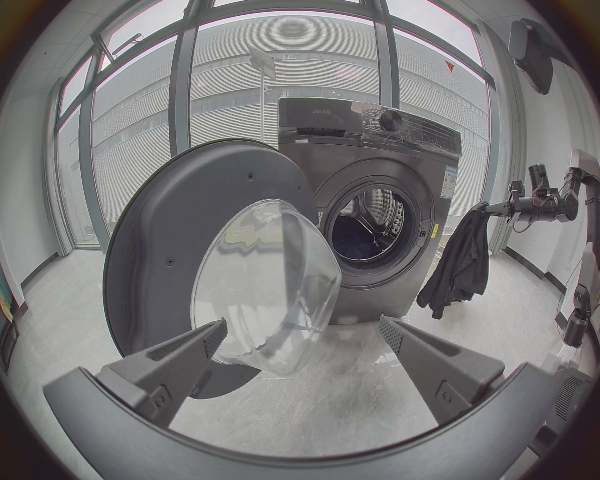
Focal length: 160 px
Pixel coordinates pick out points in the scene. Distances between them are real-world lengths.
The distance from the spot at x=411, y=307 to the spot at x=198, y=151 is 1.049 metres.
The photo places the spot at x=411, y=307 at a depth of 0.741 metres.
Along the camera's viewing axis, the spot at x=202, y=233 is 0.147 metres out.
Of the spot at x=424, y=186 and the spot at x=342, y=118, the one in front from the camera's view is the spot at x=342, y=118.
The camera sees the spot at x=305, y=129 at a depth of 0.353 metres.
